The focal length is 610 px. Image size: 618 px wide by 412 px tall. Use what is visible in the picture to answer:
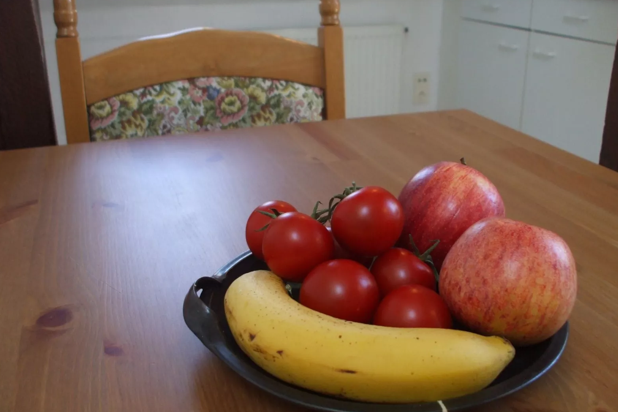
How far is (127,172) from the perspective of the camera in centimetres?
101

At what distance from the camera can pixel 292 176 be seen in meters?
0.97

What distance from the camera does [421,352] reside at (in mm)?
442

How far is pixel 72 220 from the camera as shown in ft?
2.75

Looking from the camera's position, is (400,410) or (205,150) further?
(205,150)

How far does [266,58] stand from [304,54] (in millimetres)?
83

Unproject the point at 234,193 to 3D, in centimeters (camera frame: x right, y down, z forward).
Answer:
(-11, -2, 92)

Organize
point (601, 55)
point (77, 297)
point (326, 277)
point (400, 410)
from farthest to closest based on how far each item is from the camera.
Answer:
1. point (601, 55)
2. point (77, 297)
3. point (326, 277)
4. point (400, 410)

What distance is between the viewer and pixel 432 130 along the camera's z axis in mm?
1189

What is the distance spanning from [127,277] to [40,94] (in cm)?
81

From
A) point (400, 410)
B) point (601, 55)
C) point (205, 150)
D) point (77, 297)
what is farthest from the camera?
point (601, 55)

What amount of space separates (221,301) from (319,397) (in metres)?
0.18

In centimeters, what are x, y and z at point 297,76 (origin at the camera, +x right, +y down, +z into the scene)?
(-2, -28, 134)

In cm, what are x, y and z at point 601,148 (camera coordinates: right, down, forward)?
(68, -13, 141)

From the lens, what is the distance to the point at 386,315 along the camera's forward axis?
0.49 metres

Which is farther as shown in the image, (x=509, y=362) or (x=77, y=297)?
(x=77, y=297)

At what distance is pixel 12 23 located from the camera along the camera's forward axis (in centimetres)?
125

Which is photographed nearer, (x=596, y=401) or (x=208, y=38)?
(x=596, y=401)

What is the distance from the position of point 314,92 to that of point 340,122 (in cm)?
14

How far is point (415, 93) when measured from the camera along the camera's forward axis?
3.15 m

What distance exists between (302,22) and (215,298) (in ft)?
7.69

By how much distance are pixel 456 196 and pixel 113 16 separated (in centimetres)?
221

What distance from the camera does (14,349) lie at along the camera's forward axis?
0.56m
